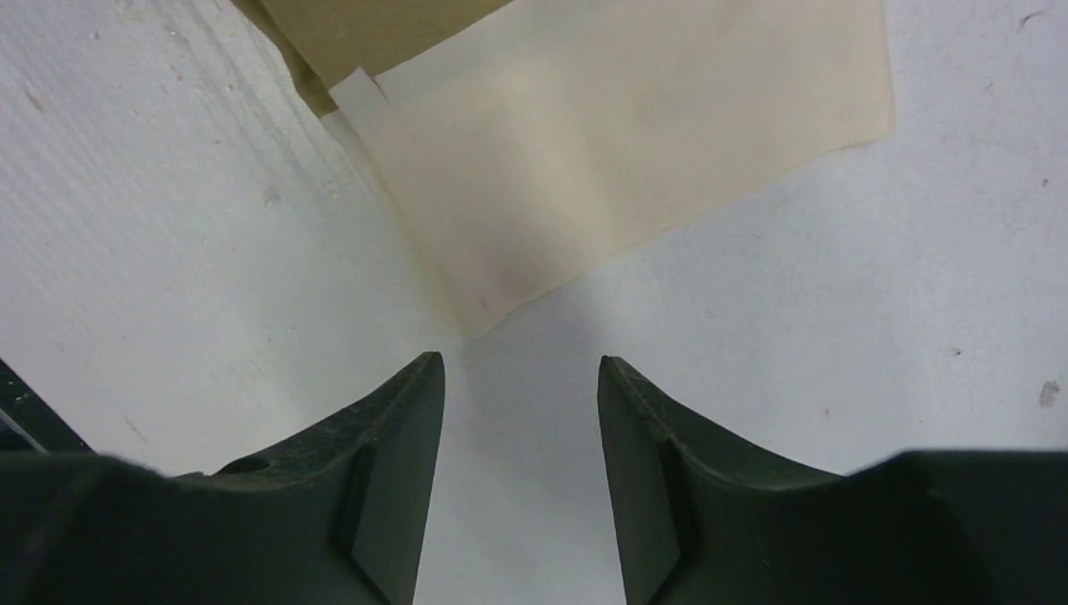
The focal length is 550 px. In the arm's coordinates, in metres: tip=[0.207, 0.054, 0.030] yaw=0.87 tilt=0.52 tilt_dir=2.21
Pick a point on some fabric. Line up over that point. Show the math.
Fabric: at (562, 129)
Going straight down, the gripper lands at: (509, 329)
Error right in the image: about 0.015 m
Error up in the image: about 0.061 m
Image right, in the arm's axes = (cos(yaw), sin(yaw)) = (cos(0.87), sin(0.87)) = (0.645, 0.764)
Image up, in the arm's axes = (-sin(yaw), cos(yaw)) = (-0.764, 0.645)
Move = error right * image right + error up * image up = 0.015 * (0.645, 0.764) + 0.061 * (-0.764, 0.645) = (-0.037, 0.051) m
Target = tip + move = (0.207, 0.054) + (-0.037, 0.051) = (0.170, 0.105) m
Length of the move = sqrt((-0.037)^2 + 0.051^2) = 0.063 m
Lined up before the move (within 0.02 m)? 0.063 >= 0.02, so no
